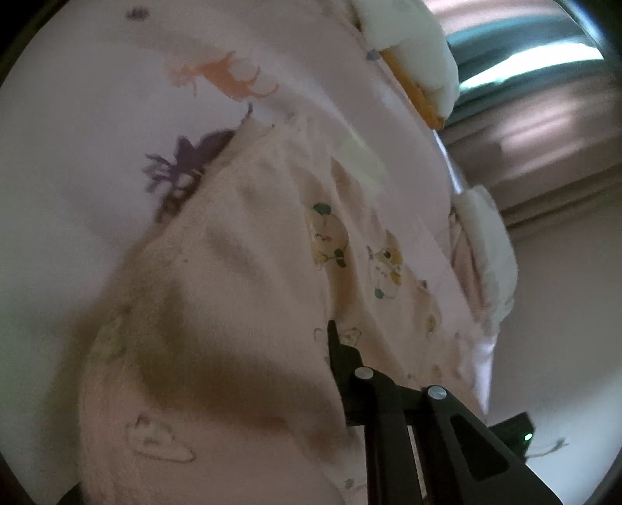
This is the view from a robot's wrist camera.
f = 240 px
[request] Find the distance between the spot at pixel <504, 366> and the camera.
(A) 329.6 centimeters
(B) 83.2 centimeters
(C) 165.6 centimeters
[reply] B
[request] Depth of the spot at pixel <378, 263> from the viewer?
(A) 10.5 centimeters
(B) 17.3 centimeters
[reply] B
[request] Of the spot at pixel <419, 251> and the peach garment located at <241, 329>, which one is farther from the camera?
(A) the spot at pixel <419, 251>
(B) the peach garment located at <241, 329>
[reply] A
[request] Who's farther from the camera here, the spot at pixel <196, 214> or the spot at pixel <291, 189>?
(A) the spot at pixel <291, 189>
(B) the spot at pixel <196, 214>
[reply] A
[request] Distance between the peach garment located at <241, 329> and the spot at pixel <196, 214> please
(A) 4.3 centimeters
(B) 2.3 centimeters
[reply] A
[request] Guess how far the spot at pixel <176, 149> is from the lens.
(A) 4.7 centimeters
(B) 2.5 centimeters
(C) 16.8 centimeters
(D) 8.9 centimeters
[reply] D
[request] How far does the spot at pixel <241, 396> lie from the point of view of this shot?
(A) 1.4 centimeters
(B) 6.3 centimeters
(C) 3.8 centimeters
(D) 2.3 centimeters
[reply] B
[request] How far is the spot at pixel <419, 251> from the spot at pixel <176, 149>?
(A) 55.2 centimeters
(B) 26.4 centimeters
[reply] B
